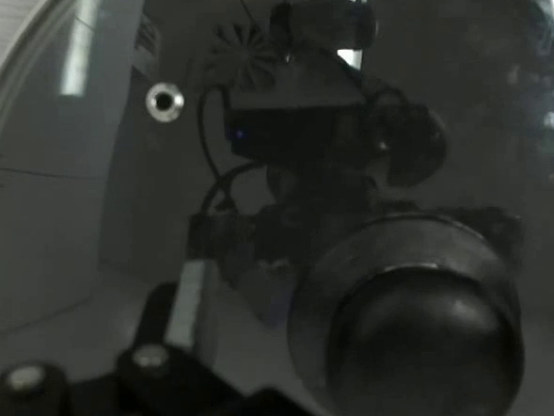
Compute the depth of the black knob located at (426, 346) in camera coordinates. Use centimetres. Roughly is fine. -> 14 cm.
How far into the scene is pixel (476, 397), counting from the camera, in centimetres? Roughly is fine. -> 14 cm.
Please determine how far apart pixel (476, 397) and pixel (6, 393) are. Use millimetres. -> 92 mm.
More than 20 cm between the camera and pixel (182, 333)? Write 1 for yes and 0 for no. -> 0
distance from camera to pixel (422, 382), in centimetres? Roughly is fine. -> 14 cm.
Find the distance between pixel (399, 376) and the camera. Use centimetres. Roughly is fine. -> 14 cm.
